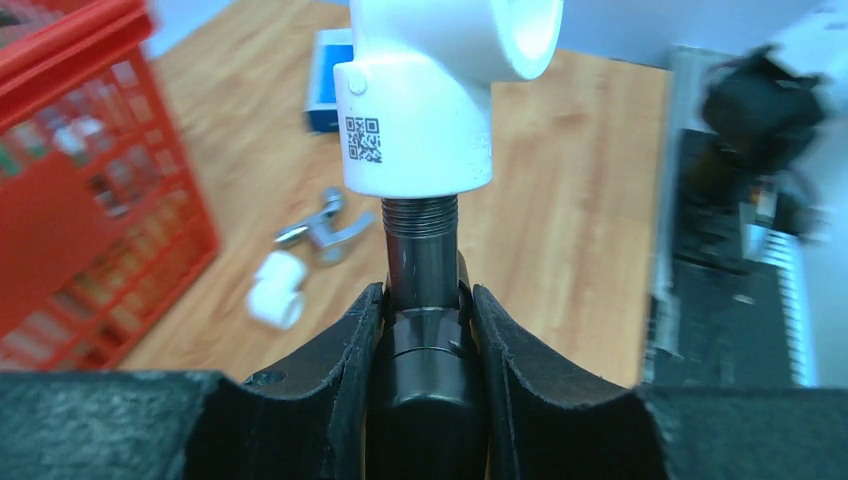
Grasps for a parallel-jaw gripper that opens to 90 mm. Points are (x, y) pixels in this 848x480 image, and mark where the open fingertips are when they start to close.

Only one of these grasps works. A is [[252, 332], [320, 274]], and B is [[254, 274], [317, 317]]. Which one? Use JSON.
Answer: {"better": "A", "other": "blocked"}

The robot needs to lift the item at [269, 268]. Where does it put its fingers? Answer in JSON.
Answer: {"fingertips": [[254, 329], [307, 268]]}

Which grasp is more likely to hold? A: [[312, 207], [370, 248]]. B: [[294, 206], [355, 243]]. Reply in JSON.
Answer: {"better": "A", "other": "finger_hits_object"}

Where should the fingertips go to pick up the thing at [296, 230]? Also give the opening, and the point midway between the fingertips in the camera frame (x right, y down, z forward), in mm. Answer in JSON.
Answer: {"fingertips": [[304, 213], [364, 260]], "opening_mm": 89, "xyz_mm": [-97, -8, 428]}

